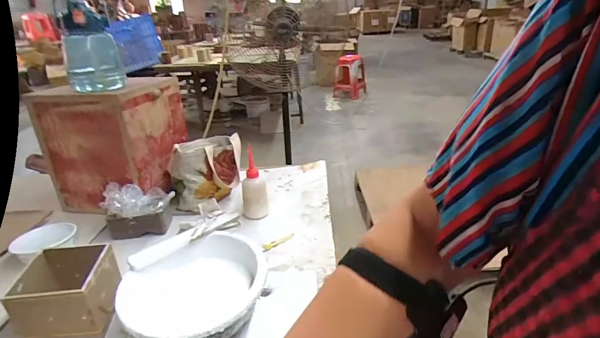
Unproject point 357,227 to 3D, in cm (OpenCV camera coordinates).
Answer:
(31.6, 31.9, 191.4)

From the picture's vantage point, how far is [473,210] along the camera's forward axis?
20.8 centimetres

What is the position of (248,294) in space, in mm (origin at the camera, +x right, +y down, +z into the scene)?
(-76, 185, 515)

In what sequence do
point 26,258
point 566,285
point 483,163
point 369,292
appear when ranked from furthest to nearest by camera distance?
point 26,258
point 369,292
point 483,163
point 566,285

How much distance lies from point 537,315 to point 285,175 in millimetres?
909

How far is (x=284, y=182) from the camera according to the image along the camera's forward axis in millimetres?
1022

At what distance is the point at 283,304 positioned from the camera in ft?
1.920

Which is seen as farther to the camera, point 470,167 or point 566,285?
point 470,167

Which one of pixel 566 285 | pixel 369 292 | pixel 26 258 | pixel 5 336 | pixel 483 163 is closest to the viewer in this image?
pixel 566 285

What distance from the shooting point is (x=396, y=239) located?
0.947 feet

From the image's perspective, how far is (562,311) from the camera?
16.6 cm

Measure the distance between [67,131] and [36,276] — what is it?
1.235 ft

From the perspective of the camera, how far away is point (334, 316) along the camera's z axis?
0.862ft

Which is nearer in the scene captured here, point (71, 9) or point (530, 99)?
point (530, 99)

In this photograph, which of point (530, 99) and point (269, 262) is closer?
point (530, 99)

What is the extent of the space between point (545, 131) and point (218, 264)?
560mm

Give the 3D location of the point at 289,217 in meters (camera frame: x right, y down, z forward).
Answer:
(-0.026, 0.118, 0.857)

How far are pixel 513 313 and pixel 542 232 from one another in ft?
0.166

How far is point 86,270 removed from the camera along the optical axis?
0.615m

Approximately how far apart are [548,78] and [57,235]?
0.866 m

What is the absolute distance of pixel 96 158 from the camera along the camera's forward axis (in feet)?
2.686

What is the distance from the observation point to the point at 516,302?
0.196 metres

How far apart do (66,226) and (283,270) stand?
1.613ft
